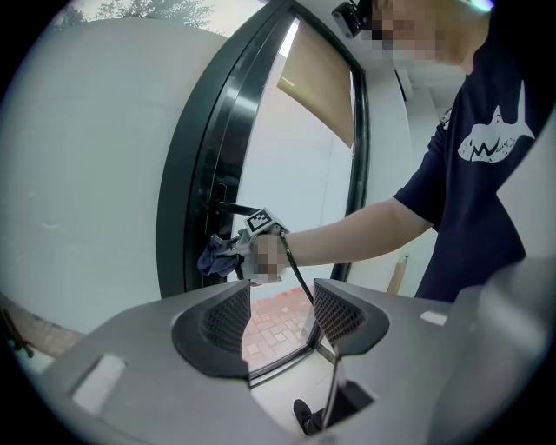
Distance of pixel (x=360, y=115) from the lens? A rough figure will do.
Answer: 0.71 meters from the camera.
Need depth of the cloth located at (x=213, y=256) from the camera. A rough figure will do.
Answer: Somewhere near 0.31 meters.
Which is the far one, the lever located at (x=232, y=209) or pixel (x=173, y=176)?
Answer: My answer is the lever located at (x=232, y=209).
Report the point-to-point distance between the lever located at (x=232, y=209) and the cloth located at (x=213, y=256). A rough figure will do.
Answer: It's about 0.14 meters.
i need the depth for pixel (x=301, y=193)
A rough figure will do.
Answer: Looks like 0.52 meters.
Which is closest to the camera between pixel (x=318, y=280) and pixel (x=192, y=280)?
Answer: That's pixel (x=318, y=280).
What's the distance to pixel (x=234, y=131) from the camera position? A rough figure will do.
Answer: Roughly 0.31 meters.
